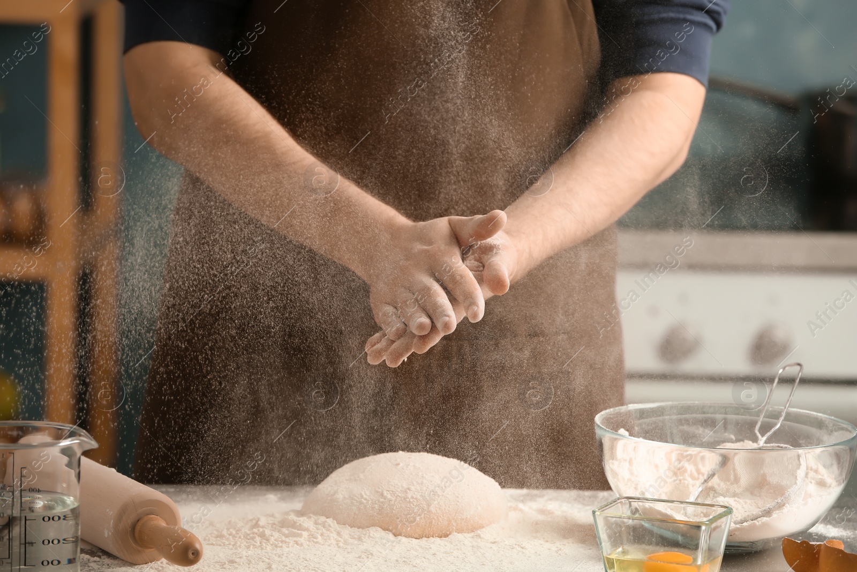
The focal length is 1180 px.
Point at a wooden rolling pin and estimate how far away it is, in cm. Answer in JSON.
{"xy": [132, 519], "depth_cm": 116.0}
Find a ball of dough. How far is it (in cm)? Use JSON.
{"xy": [410, 496], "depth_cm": 125.8}
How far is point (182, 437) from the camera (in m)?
1.568
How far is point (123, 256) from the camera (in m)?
1.593
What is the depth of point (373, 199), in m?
1.502
